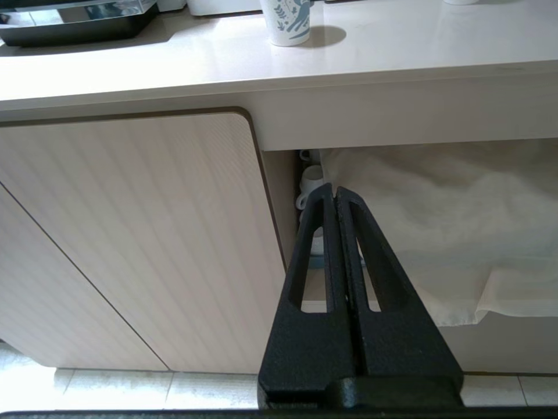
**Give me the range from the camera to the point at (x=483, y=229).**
Looks like 70.2 cm.

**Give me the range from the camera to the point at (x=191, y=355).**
Looks like 101.8 cm.

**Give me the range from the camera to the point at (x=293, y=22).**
Looks like 47.3 cm.

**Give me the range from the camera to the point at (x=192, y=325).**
Looks like 88.7 cm.

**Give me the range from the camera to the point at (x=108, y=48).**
Looks like 58.0 cm.

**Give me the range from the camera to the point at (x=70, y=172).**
Looks like 57.6 cm.

